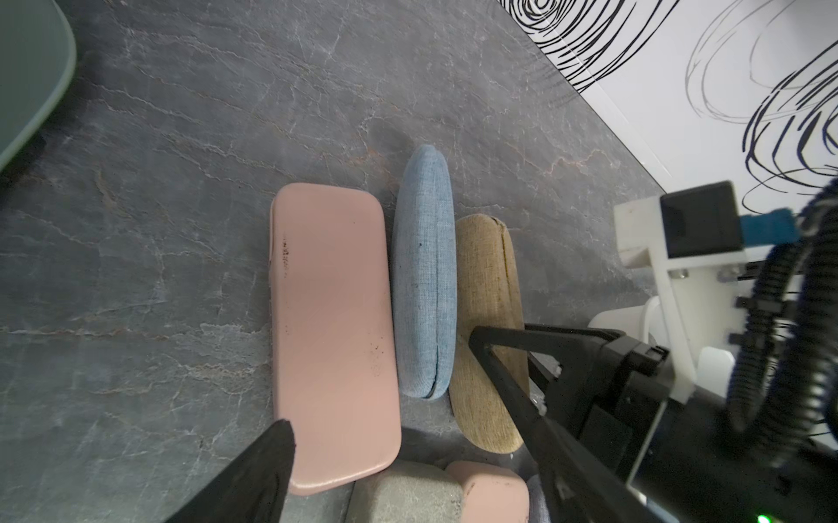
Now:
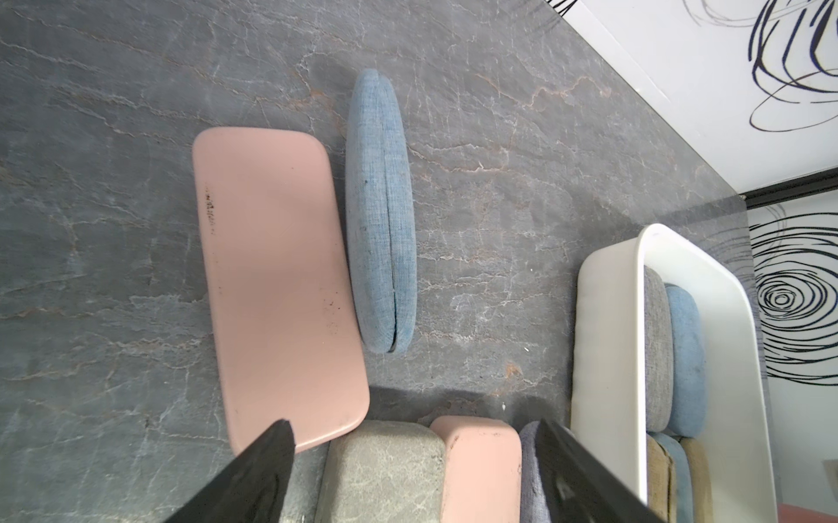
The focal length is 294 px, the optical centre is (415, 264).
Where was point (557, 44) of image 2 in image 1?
[575, 119]
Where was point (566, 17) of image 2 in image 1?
[583, 95]
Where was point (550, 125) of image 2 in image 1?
[566, 191]
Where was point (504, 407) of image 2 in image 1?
[512, 456]
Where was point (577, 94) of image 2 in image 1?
[590, 165]
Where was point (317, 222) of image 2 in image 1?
[370, 272]
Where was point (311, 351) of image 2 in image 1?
[356, 390]
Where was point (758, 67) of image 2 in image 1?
[751, 158]
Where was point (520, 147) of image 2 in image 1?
[539, 210]
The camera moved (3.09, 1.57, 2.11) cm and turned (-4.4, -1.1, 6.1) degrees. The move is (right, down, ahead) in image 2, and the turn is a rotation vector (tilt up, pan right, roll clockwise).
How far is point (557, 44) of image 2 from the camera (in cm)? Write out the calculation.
Match in image 1: (575, 119)
Lens distortion: small, but non-square pixels can throw off triangulation
Depth: about 37.4 cm
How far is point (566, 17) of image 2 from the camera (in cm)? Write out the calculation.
Match in image 1: (583, 95)
Lens distortion: small, but non-square pixels can throw off triangulation
Depth: about 42.6 cm
